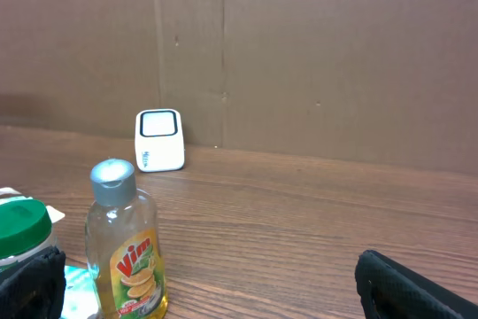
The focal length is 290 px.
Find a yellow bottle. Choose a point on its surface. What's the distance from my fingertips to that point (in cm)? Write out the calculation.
Where the fingertips would meet: at (218, 264), depth ~ 9.5 cm
Yellow bottle: at (126, 265), depth ~ 22.8 cm
Forward = object depth - fingertip depth = 22.8 - 9.5 = 13.3 cm
Right of the fingertips ~ -7.3 cm
Down from the fingertips ~ 5.0 cm
Total distance = sqrt(forward**2 + right**2 + down**2) = sqrt(13.3**2 + (-7.3)**2 + 5.0**2) = 16.0 cm
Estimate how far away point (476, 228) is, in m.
0.40
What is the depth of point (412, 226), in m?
0.41
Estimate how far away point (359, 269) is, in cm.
9.3
